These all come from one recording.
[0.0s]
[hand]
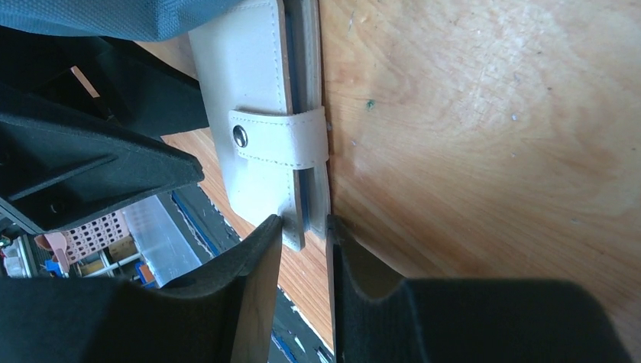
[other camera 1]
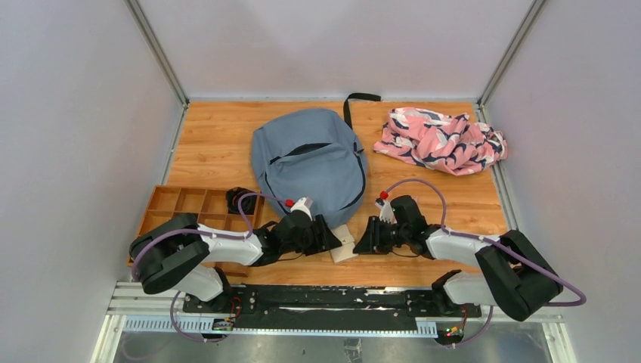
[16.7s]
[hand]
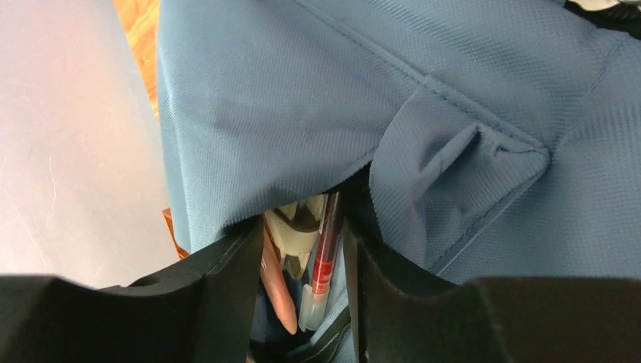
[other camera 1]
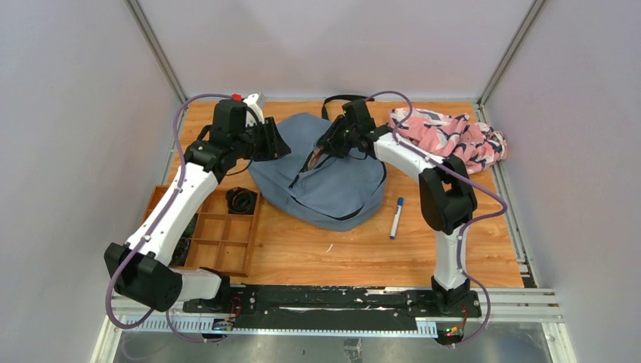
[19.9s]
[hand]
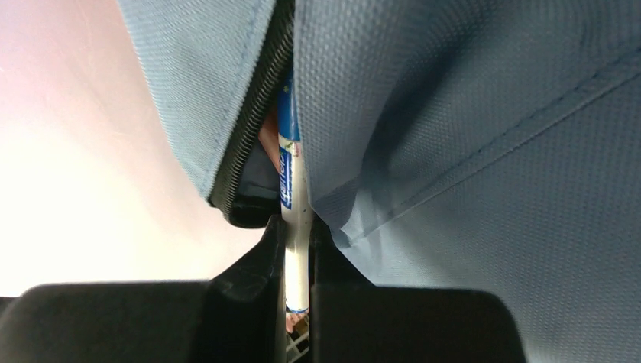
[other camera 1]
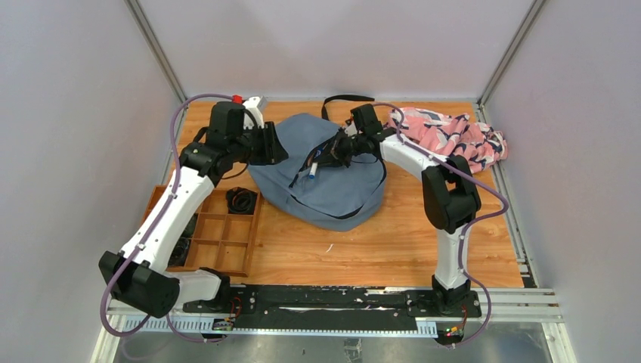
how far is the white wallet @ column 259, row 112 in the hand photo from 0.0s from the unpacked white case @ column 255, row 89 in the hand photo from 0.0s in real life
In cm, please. 1
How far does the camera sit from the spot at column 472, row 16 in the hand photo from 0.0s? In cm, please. 8
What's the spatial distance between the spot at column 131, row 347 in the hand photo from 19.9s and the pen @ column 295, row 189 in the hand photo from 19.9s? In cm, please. 9
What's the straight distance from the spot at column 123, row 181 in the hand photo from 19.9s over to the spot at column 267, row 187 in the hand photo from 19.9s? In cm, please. 62
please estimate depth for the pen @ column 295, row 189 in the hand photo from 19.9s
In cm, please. 12
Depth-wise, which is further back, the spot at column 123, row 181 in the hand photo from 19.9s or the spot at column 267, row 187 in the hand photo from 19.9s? spot at column 123, row 181 in the hand photo from 19.9s
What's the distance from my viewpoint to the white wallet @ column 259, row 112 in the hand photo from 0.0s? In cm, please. 13
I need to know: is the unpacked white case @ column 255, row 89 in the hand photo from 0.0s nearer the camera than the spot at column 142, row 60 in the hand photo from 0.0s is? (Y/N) Y
